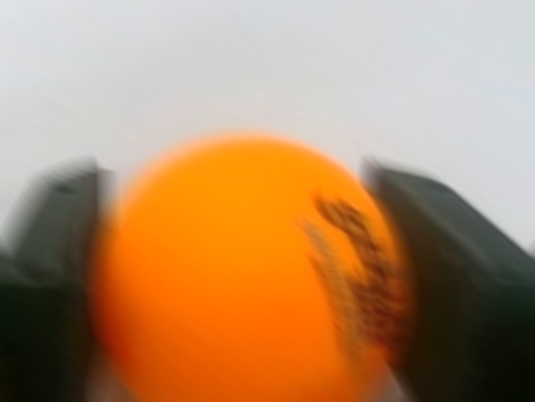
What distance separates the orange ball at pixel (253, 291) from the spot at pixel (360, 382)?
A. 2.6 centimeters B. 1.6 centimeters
B

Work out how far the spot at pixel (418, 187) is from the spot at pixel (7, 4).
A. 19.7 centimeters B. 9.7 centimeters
B

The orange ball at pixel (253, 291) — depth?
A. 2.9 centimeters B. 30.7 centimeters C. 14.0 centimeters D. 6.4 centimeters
D

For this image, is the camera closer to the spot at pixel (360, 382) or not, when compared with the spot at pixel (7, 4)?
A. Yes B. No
A

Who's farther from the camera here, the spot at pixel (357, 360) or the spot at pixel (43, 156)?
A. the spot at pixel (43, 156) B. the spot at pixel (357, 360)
A

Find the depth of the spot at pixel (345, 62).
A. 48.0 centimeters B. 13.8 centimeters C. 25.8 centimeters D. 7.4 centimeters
B

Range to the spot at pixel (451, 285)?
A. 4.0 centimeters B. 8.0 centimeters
B

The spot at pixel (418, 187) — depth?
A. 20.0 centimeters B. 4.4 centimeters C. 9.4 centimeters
C

